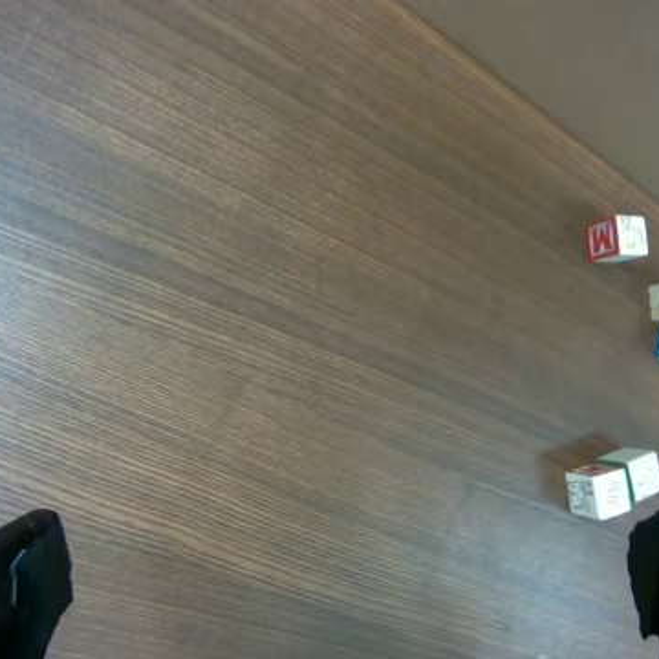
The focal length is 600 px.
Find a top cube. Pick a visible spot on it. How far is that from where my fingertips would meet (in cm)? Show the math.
Where the fingertips would meet: at (353, 541), depth ≈ 9.5 cm
Top cube: at (617, 235), depth ≈ 43.9 cm
Ahead = object depth - fingertip depth = 43.9 - 9.5 = 34.4 cm
Right of the fingertips ≈ 19.2 cm
Down from the fingertips ≈ -10.5 cm
Distance = √(ahead² + right² + down²) = √(34.4² + 19.2² + (-10.5)²) = 40.8 cm
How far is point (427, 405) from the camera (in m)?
0.389
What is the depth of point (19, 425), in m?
0.292
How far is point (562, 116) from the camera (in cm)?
45.9
